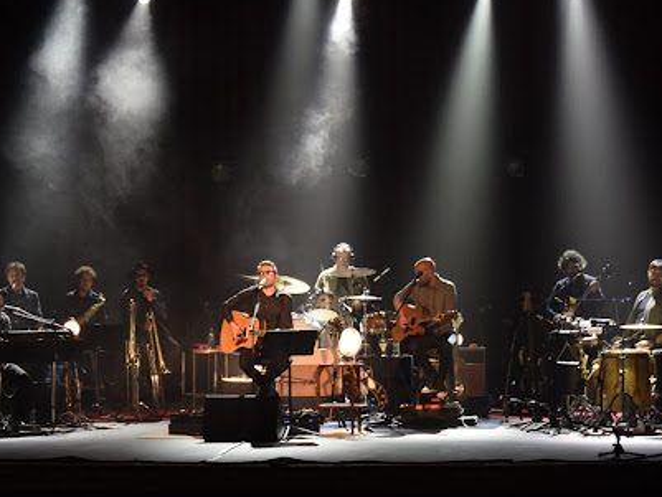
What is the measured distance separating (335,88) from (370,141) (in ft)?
2.85

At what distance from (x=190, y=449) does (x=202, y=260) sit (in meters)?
6.14

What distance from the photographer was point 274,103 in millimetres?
14708

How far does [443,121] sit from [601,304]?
365cm

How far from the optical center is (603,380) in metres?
10.6

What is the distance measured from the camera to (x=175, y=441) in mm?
9525

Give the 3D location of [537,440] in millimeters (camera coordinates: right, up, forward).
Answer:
(1828, -1698, 9727)

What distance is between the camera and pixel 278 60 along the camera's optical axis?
14.6 metres

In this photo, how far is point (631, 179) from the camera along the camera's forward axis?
14712 millimetres

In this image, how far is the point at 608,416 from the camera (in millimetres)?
10586

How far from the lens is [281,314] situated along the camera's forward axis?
1112cm

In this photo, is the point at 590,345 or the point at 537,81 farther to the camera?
the point at 537,81

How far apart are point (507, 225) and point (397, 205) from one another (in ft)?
5.02

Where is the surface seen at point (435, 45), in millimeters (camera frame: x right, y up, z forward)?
(1409, 2752, 14604)

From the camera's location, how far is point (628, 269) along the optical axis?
14.7 meters

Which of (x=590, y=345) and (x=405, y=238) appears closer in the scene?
(x=590, y=345)

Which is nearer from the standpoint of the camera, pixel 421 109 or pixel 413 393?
pixel 413 393

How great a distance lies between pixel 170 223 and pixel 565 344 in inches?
240

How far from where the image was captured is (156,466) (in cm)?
756

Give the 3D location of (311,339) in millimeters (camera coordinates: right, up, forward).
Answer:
(-181, -826, 9823)

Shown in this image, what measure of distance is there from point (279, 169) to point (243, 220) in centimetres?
87
